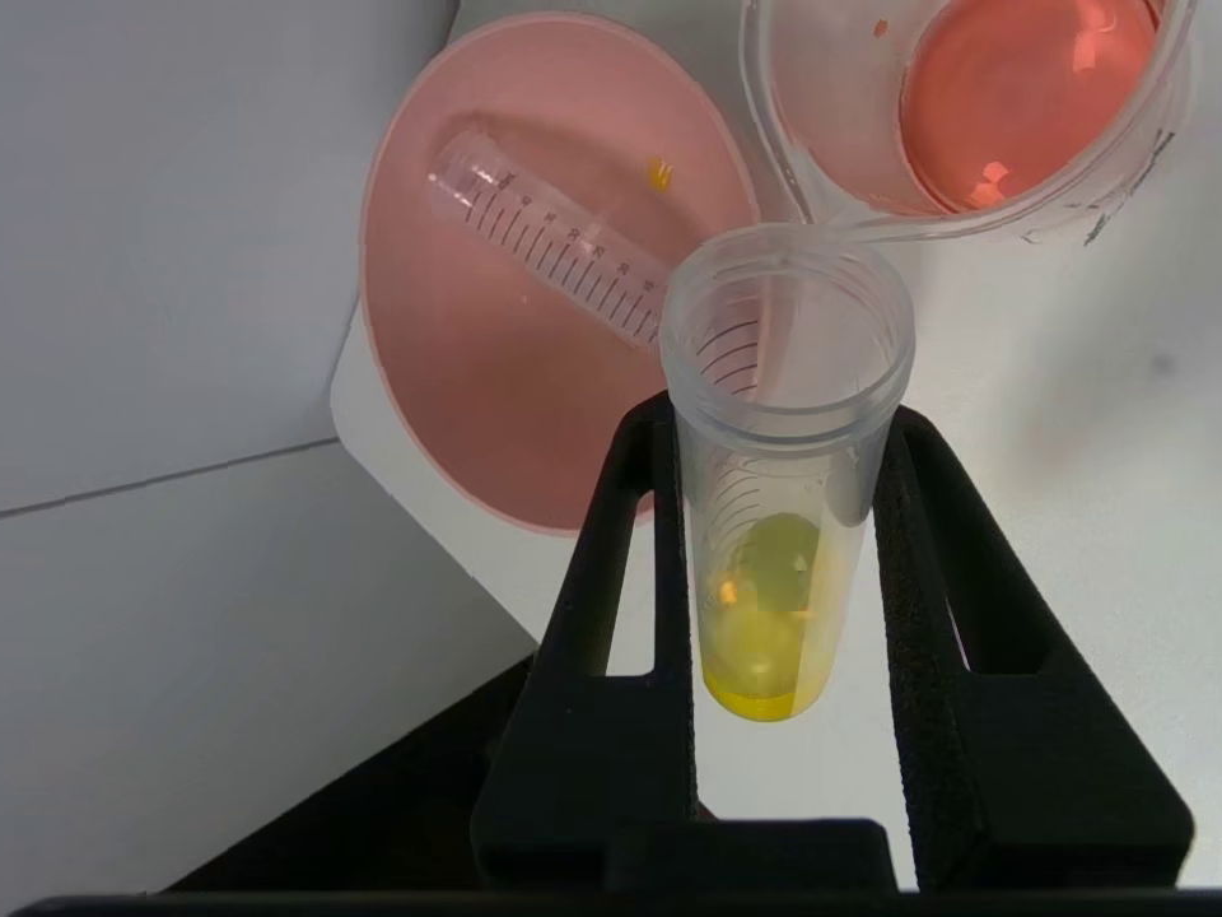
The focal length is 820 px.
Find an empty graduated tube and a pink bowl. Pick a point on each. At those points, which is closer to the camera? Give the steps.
Empty graduated tube: pixel (550, 248), depth ≈ 26.0 cm
Pink bowl: pixel (462, 381), depth ≈ 29.2 cm
Compare the depths: 26.0 < 29.2
Closer: empty graduated tube
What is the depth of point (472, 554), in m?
0.382
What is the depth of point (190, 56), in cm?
26.0
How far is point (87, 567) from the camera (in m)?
0.361
